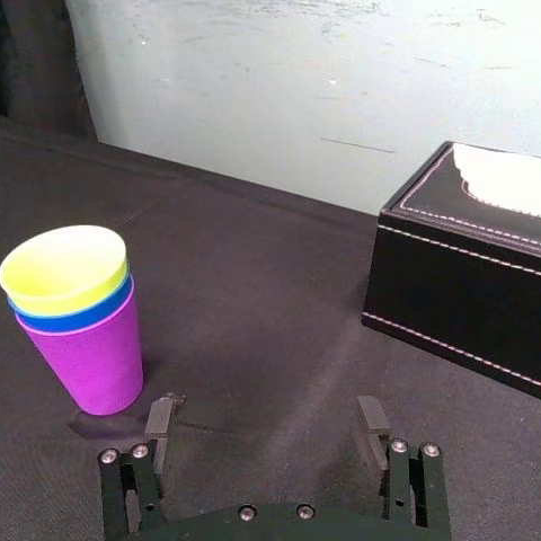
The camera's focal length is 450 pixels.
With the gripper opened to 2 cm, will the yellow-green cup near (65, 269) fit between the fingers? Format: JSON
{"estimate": false}
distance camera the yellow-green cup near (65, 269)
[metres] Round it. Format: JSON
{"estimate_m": 0.25}
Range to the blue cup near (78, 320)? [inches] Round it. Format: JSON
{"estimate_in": 8}
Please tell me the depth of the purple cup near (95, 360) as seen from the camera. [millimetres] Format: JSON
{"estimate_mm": 233}
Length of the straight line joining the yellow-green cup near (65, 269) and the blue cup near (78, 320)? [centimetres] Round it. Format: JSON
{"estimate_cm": 5}
